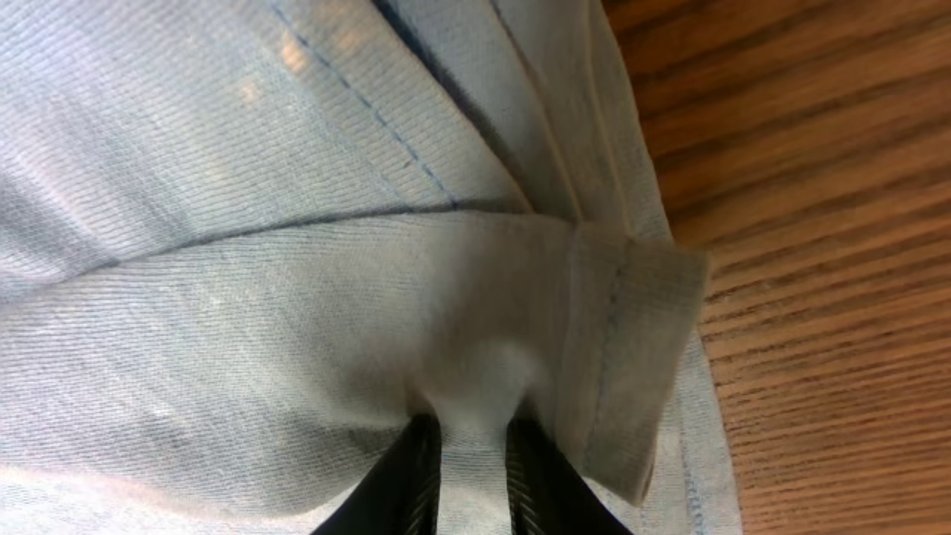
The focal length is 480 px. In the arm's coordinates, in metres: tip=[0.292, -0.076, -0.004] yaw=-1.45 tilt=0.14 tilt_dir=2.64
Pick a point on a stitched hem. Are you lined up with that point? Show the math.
Stitched hem: at (624, 342)
Where the gripper would land: (470, 442)
Error right in the image ≈ 0.025 m
Error up in the image ≈ 0.026 m
Image right, in the arm's axes = (cos(yaw), sin(yaw)) = (cos(-1.45), sin(-1.45)) = (0.121, -0.993)
Image up, in the arm's axes = (-sin(yaw), cos(yaw)) = (0.993, 0.121)
Move = error right × image right + error up × image up = 0.025 × (0.121, -0.993) + 0.026 × (0.993, 0.121) = (0.029, -0.022) m
New position = tip + move = (0.292, -0.076) + (0.029, -0.022) = (0.321, -0.098) m
Distance to move = √(0.029² + (-0.022)²) = 0.036 m
Lined up (within 0.02 m)? 0.036 ≥ 0.02, so no
